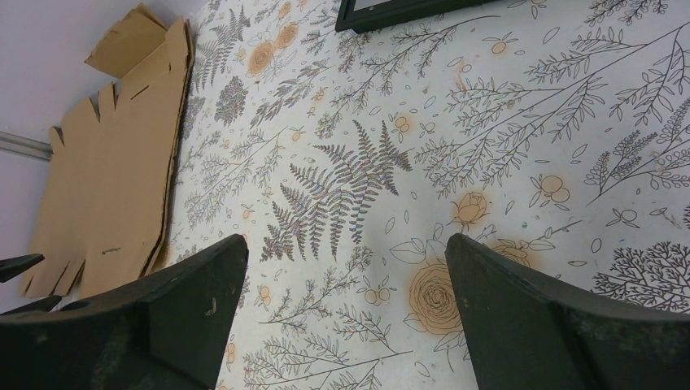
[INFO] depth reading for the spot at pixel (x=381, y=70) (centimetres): 27.8
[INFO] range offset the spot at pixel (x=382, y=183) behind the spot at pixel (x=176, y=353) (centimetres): 16.4
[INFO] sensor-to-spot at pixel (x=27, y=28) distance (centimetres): 53.0
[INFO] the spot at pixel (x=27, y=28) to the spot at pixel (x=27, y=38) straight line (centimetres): 2.0
